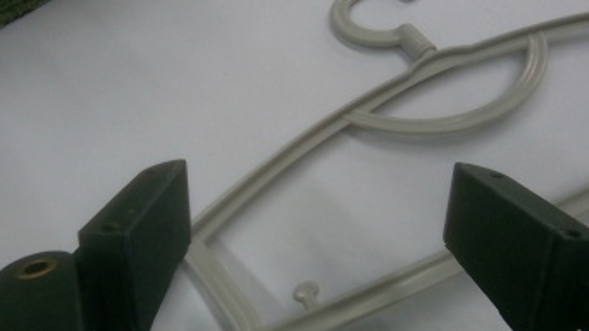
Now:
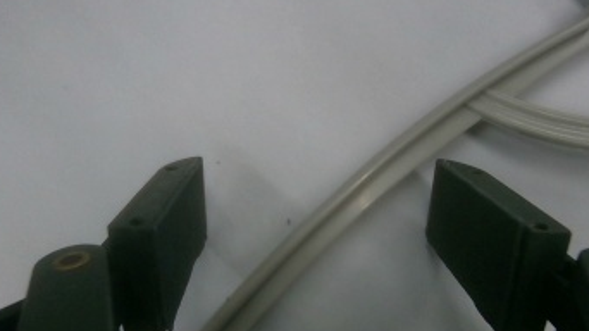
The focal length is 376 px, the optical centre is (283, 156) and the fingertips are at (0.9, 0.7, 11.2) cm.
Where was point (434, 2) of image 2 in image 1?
[330, 69]
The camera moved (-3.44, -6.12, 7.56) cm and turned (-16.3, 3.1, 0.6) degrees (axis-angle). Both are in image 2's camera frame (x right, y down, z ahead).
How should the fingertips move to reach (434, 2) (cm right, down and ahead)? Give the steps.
In image 1: (330, 69)
Lens distortion: small
Corrected for the turn = (330, 69) rotated by (16.3, -3.1, -0.6) degrees = (312, -55)
Parallax in x = 312 - 434 = -122 px
Pixels from centre = 312 - 283 = 29 px
Depth = (focal length * move right - pixels from centre * move ahead) / parallax = (376 * (-3.44) - 29 * 7.56) / (-122) = (-1293.44 - 219.24) / (-122) = -1512.68 / (-122) = 12.4 cm
Right of the camera = (x - centre x) * depth / focal length = (434 - 283) * 12.4 / 376 = 5.0 cm
Down from the camera = (y - centre y) * depth / focal length = (2 - 156) * 12.4 / 376 = -5.1 cm
From the fingertips = (right, down, depth) - fingertips = (5.0, -5.1, 12.4) - (0.9, 0.7, 11.2) = (4.1, -5.8, 1.2) cm
Is that point where the fingertips would close? no
